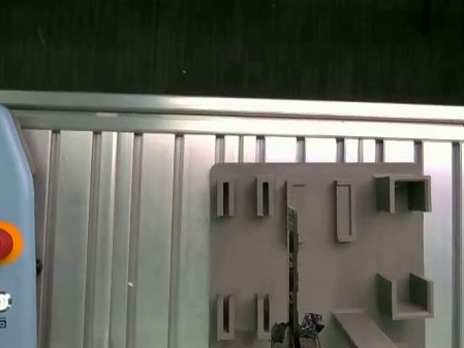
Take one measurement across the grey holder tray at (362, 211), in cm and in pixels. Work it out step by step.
Actual size: about 20.5 cm
Opposite edges: (211, 271), (423, 271)
Size in pixels = 423 - 211 = 212 px
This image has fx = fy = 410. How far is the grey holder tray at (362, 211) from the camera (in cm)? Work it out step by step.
Distance from the camera = focal length * actual size / size in pixels = 410 * 20.5 / 212 = 39.6 cm
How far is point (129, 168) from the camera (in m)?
0.394
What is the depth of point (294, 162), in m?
0.398
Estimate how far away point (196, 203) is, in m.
0.395
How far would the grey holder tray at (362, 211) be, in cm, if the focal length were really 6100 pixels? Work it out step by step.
Distance from the camera = focal length * actual size / size in pixels = 6100 * 20.5 / 212 = 589.9 cm
